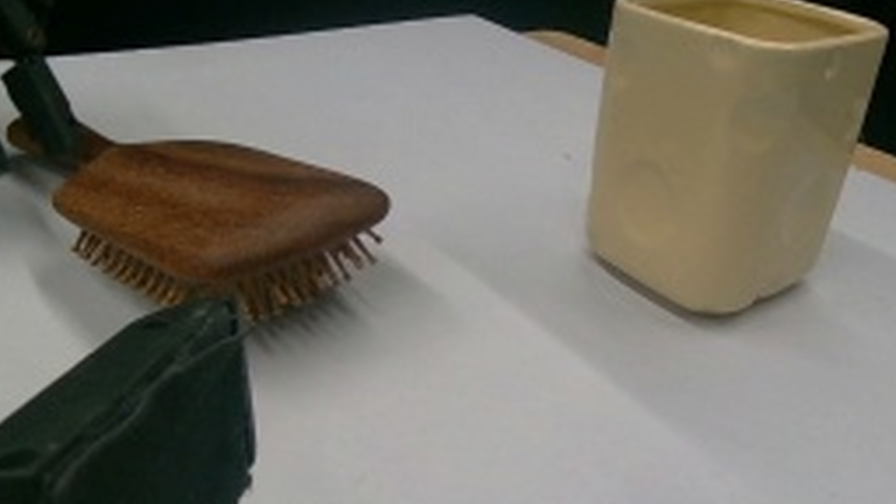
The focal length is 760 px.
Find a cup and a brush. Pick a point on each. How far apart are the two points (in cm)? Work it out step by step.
Cup: at (740, 75), depth ≈ 24.6 cm
Brush: at (211, 218), depth ≈ 25.9 cm
Offset across the image ≈ 18.2 cm
Depth offset = 25.9 - 24.6 = 1.3 cm
Straight-line distance = sqrt(offset across the image^2 + depth offset^2) = sqrt(18.2^2 + 1.3^2) = 18.2 cm
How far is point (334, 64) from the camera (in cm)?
54.8
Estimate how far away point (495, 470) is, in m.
0.227
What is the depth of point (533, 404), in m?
0.253
